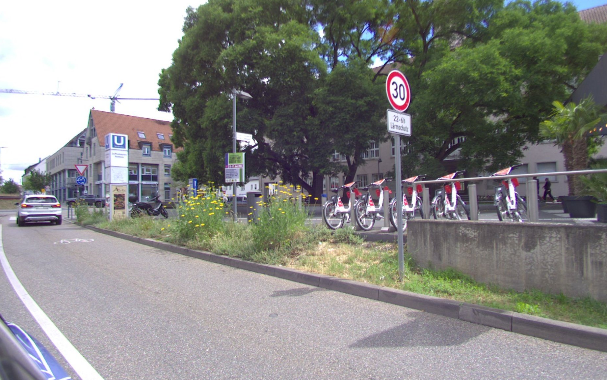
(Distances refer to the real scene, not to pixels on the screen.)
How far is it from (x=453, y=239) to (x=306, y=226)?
2.76m

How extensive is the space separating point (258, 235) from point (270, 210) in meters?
0.85

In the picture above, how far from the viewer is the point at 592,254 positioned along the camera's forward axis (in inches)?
155

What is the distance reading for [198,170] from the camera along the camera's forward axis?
2249cm

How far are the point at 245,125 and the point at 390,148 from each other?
898 inches

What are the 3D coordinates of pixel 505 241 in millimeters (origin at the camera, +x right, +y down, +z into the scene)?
(2771, 682, 4564)

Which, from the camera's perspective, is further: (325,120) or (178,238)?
(325,120)

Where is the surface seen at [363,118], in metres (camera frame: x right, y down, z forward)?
(3.01, -3.47, 16.38)

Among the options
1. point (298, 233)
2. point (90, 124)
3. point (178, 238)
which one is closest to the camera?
point (298, 233)

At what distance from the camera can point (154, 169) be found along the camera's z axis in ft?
197

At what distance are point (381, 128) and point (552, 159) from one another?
19.9 meters

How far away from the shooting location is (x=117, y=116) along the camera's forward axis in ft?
201

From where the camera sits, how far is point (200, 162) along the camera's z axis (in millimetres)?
19785

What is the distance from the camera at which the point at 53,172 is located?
7365cm

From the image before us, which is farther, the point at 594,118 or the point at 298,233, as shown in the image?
the point at 594,118

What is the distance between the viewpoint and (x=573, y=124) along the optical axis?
8615 mm

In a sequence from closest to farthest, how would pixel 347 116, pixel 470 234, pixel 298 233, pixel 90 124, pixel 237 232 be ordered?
pixel 470 234 < pixel 298 233 < pixel 237 232 < pixel 347 116 < pixel 90 124

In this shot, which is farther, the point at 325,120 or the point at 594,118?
the point at 325,120

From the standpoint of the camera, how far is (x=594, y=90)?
10414mm

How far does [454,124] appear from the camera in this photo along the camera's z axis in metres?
22.3

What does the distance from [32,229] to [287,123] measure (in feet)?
42.1

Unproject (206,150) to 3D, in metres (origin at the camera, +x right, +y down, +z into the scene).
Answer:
(-5.50, -2.18, 18.45)

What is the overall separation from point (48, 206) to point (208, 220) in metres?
13.2
